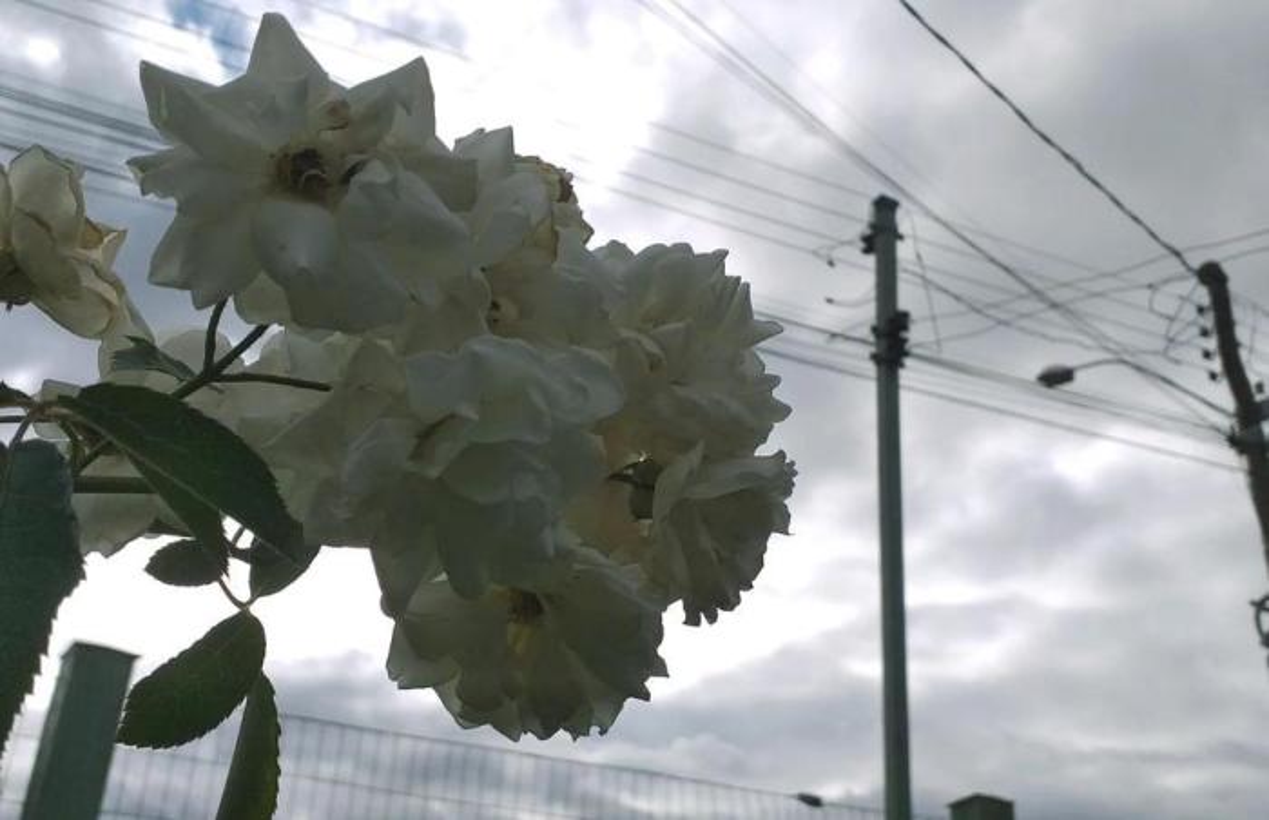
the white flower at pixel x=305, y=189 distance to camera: 0.406 meters.
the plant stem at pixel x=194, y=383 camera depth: 0.438 meters.
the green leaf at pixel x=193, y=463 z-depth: 0.399 meters.
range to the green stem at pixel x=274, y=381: 0.422 meters.
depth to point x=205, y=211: 0.398 meters.
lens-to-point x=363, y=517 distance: 0.394 meters.
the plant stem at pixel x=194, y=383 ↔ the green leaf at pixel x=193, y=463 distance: 0.043 meters.
